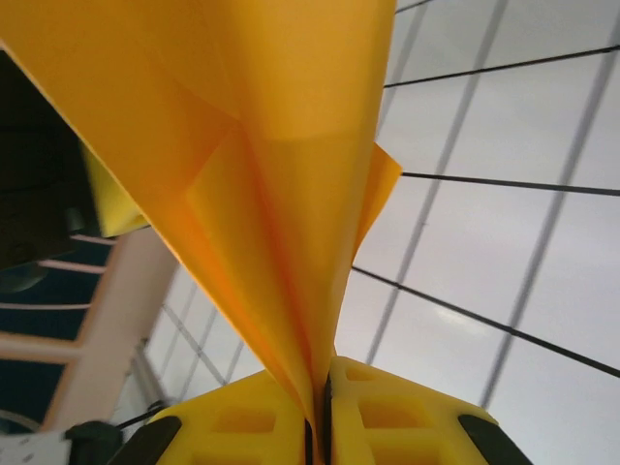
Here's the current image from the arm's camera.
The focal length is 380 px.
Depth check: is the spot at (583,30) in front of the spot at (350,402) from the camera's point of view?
no
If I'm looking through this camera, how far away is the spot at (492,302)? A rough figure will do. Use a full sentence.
Measured from the camera, the spot at (492,302) is 263 mm away.
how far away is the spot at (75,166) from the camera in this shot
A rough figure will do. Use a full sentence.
Measured from the camera, the spot at (75,166) is 128 mm away.
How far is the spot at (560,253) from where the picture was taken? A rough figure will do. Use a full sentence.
The depth of the spot at (560,253) is 240 mm.
